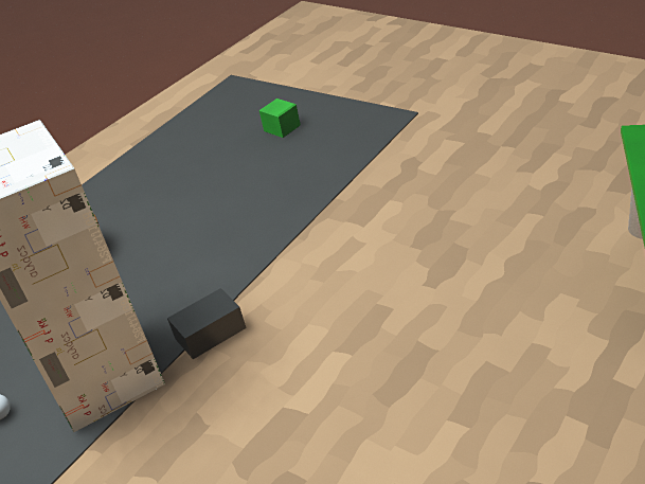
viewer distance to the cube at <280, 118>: 882 mm
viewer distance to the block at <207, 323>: 652 mm
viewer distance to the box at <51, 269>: 545 mm
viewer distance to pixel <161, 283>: 738 mm
